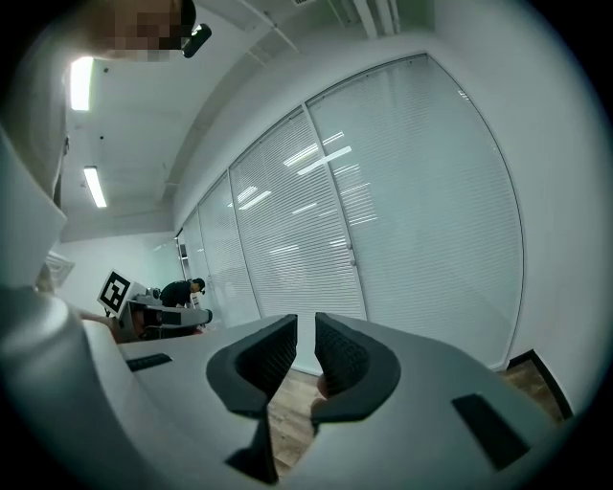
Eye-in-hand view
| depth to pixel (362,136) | 81.9 centimetres. |
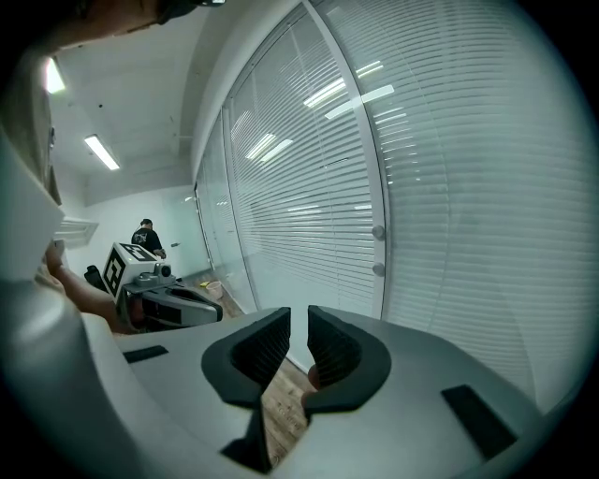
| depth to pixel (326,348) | 8.4 centimetres. |
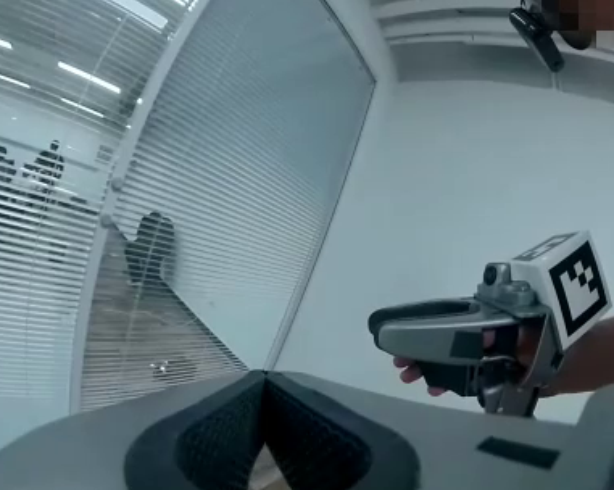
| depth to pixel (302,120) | 113.2 centimetres. |
